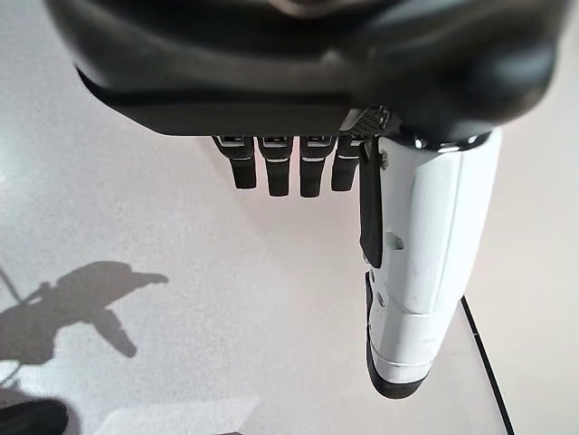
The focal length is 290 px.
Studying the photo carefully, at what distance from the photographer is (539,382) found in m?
1.17

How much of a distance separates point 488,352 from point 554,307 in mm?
338

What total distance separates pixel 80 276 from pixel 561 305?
1.60 meters

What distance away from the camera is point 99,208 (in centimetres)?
58.6

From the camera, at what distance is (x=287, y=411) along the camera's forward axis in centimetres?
67.5

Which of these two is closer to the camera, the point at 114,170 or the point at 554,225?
the point at 114,170

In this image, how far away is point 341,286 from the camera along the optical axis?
99.0cm

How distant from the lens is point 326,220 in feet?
3.60

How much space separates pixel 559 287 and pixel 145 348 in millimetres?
1488

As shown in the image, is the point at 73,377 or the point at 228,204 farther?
the point at 228,204

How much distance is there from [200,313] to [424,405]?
2.810 feet

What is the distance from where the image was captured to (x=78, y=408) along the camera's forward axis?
0.45 meters

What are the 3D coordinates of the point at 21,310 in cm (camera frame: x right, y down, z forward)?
(-42.8, 14.9, 45.1)

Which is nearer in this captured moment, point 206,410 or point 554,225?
point 206,410

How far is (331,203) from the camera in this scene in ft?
3.83

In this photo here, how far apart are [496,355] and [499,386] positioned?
0.12 m

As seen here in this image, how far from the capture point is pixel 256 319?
728 millimetres

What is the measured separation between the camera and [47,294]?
0.48 metres

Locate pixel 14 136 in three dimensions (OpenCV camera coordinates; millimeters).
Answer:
(-525, -143, 540)

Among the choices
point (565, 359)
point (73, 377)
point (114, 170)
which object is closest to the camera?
point (73, 377)

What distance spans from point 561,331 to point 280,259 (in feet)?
3.85

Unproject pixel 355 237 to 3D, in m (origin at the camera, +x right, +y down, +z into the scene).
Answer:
(0.224, 0.096, 1.171)

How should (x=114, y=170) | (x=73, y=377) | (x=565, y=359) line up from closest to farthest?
(x=73, y=377)
(x=114, y=170)
(x=565, y=359)
